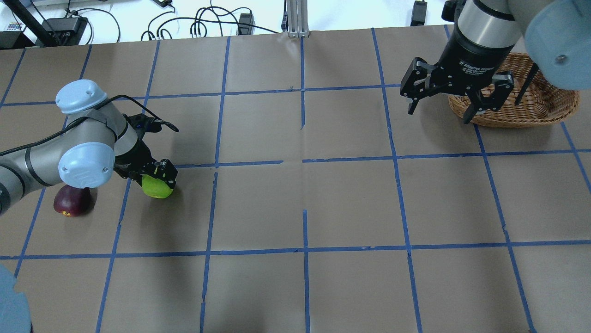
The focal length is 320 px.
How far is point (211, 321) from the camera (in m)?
0.730
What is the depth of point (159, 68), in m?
1.048
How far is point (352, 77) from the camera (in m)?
0.989
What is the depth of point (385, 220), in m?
0.802
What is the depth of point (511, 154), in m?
0.862
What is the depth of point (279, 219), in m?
0.822
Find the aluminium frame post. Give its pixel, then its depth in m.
(297, 10), 0.971 m
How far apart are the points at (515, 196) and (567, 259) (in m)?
0.171
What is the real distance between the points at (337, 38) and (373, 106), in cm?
28.1
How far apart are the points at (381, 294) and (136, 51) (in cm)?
106.5
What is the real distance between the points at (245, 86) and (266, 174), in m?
0.304
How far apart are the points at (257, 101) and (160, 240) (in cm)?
46.9
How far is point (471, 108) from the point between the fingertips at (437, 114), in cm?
5.2
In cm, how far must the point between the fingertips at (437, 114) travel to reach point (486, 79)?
12.7
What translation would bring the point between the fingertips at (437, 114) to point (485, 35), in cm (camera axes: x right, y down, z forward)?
-2.4, -6.1, -18.1
